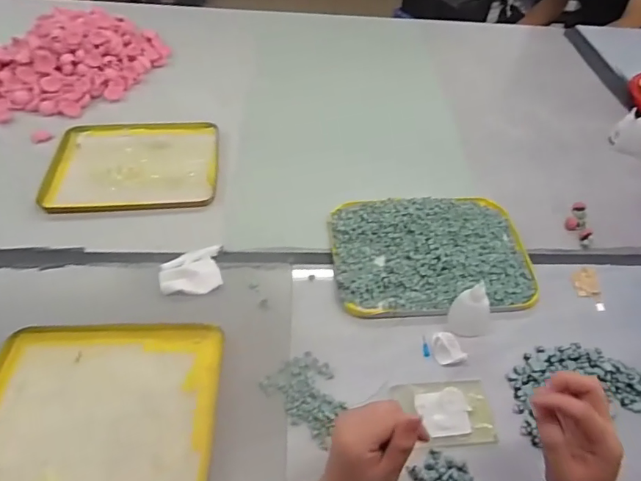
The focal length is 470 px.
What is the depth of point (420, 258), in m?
0.649
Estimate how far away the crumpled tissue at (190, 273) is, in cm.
61.9
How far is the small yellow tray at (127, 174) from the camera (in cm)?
75.8
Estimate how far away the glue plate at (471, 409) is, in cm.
51.2
